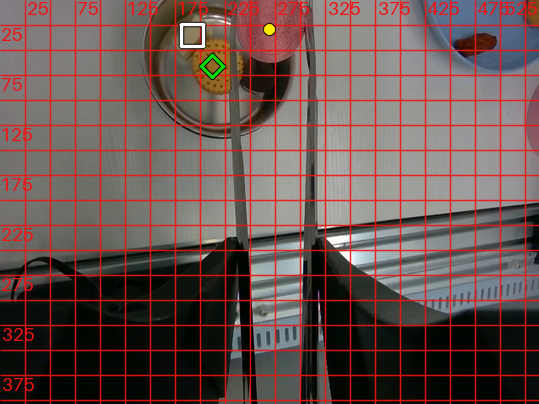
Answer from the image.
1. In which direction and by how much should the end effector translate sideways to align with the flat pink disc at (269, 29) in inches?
left: 0.2
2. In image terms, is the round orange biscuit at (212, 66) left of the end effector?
Yes
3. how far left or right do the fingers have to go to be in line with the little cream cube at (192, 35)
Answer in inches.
left: 2.9
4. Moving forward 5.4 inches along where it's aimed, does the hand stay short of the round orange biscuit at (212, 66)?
Yes
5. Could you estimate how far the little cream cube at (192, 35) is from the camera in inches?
11.0
